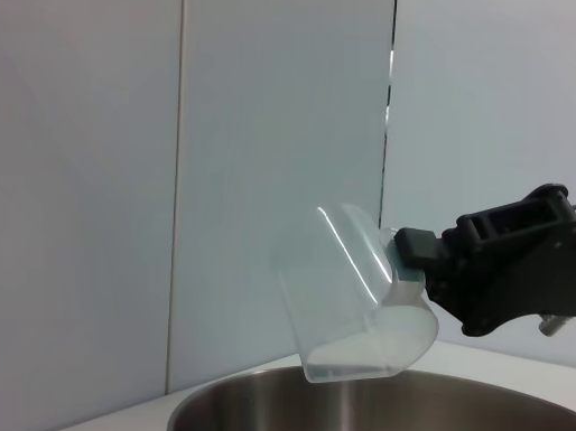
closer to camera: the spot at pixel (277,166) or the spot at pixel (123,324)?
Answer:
the spot at pixel (123,324)
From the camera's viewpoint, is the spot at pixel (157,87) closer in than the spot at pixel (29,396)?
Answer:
no
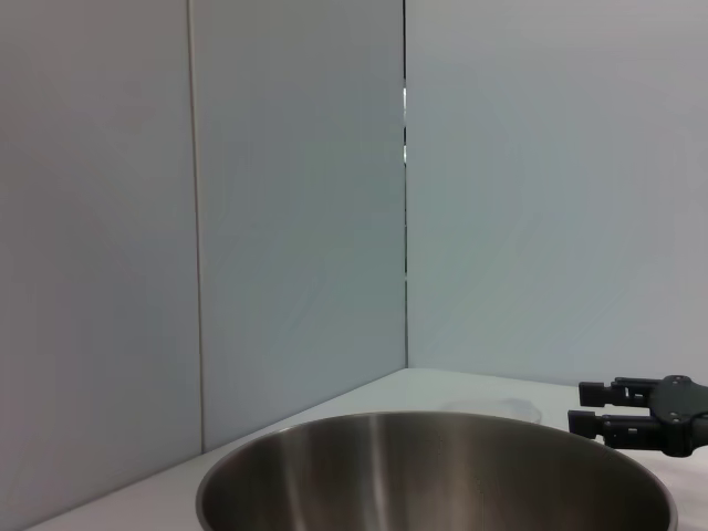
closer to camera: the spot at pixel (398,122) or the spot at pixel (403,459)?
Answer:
the spot at pixel (403,459)
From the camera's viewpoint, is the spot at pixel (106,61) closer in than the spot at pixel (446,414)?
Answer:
no
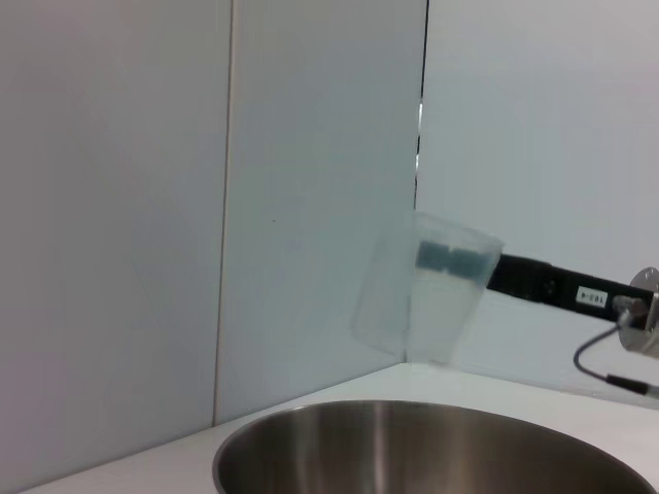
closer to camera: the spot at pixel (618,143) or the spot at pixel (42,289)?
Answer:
the spot at pixel (42,289)
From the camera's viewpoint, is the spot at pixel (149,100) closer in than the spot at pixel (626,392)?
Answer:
yes
